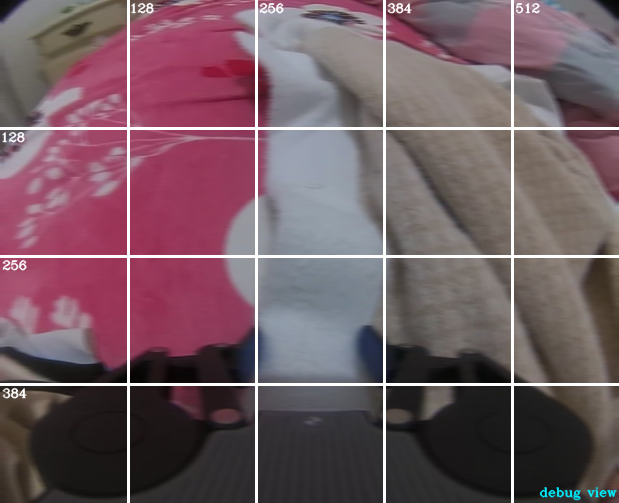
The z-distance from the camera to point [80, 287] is sixteen centimetres.
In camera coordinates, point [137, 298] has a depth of sixteen centimetres.
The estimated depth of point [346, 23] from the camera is forty-two centimetres.
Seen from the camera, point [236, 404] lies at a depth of six centimetres.
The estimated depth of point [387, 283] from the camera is fourteen centimetres.
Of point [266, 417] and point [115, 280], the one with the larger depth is point [115, 280].
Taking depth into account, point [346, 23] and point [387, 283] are fifty-five centimetres apart.
